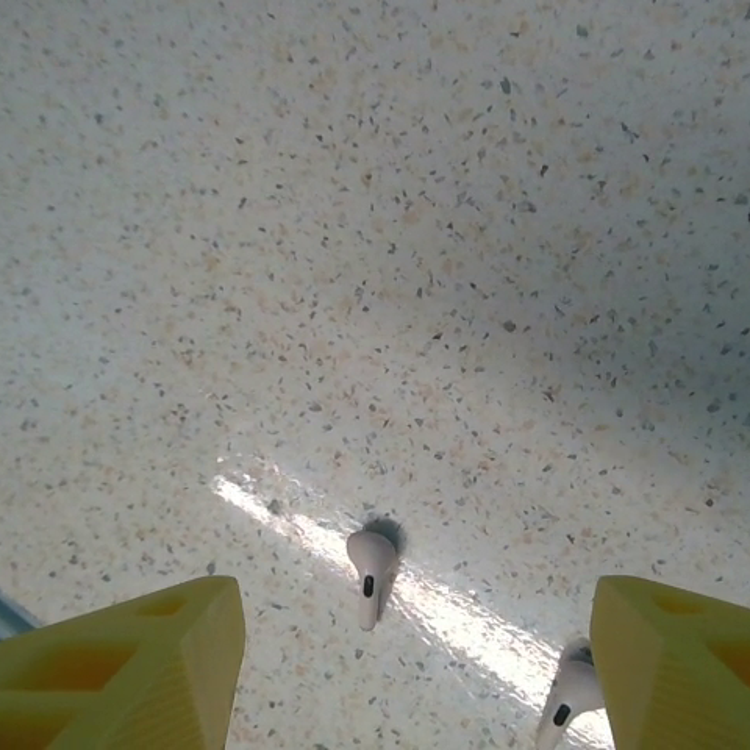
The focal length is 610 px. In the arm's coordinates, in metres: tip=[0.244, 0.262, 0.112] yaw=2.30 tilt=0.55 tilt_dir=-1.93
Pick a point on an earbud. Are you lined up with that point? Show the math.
Earbud: at (577, 694)
Spot straight below the gripper: (504, 500)
Error right in the image ≈ 0.021 m
Error up in the image ≈ -0.054 m
Image right, in the arm's axes = (cos(yaw), sin(yaw)) = (cos(2.30), sin(2.30)) = (-0.666, 0.746)
Image up, in the arm's axes = (-sin(yaw), cos(yaw)) = (-0.746, -0.666)
Move = error right · image right + error up · image up = 0.021 · (-0.666, 0.746) + (-0.054) · (-0.746, -0.666) = (0.026, 0.052) m
New position = tip + move = (0.244, 0.262) + (0.026, 0.052) = (0.270, 0.314) m
Distance to move = √(0.026² + 0.052²) = 0.058 m
Lined up (within 0.02 m)? 0.058 ≥ 0.02, so no
